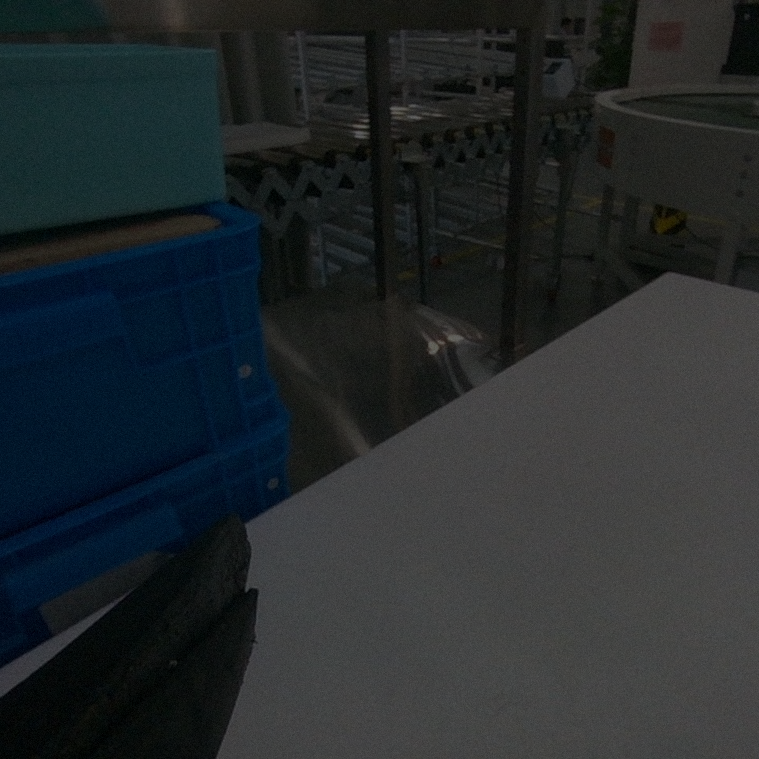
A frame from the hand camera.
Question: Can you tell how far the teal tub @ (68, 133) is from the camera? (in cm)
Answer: 40.0 centimetres

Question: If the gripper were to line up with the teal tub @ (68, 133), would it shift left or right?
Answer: left

